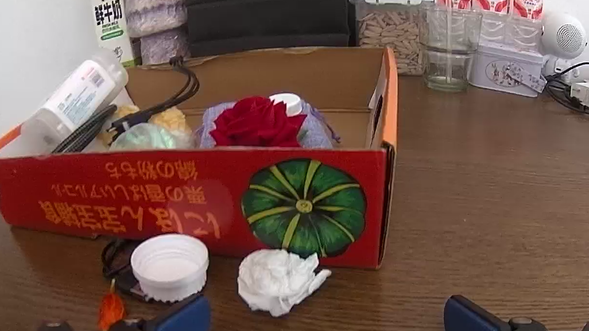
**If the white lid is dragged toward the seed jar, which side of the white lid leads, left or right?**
right

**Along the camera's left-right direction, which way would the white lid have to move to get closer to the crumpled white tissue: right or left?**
right

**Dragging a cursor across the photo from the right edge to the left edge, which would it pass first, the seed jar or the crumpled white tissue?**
the seed jar

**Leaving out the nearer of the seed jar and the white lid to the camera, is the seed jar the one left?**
yes

